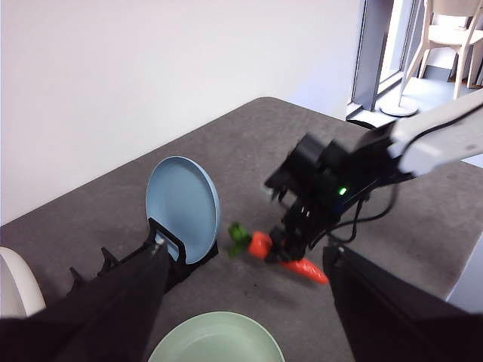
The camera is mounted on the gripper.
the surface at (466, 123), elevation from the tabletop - 329 millimetres
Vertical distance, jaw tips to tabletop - 424 millimetres
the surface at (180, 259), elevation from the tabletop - 39 millimetres
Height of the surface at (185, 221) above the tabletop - 75 millimetres
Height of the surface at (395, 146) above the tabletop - 293 millimetres
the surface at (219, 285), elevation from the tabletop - 0 millimetres
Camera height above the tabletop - 527 millimetres
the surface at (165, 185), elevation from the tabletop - 114 millimetres
